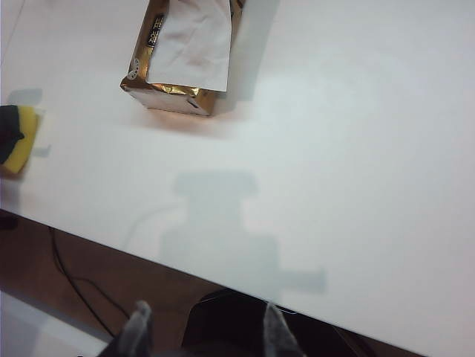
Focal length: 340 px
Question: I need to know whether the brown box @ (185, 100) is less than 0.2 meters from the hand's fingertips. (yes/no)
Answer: no

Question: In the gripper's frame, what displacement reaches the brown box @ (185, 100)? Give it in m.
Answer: It's 0.057 meters to the left, 0.038 meters down and 0.291 meters forward.

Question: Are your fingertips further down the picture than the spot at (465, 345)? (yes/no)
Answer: No.

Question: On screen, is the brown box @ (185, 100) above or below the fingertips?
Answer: In the image, the brown box @ (185, 100) is above the fingertips.

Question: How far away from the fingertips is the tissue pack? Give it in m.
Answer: 0.312 meters in a straight line.

